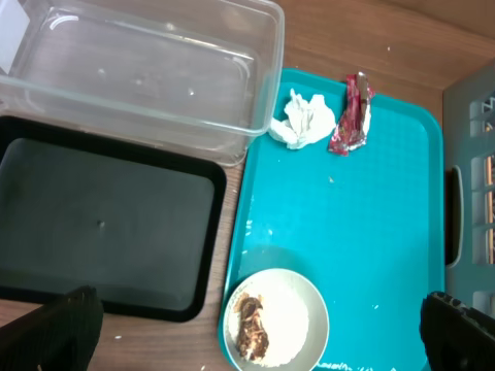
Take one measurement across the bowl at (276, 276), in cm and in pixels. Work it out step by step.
Physical size ≈ 12.3 cm
Edge pixels: (224, 319), (328, 319)
Size in the image = 328 − 224 = 104 px
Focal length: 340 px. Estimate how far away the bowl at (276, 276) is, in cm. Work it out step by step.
Depth = focal length × physical size / size in the image = 340 × 12.3 / 104 = 40.2 cm
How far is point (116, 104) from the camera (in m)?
0.333
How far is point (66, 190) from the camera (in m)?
0.392
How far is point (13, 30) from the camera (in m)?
0.385
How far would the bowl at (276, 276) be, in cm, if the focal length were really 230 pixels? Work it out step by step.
Depth = focal length × physical size / size in the image = 230 × 12.3 / 104 = 27.2 cm
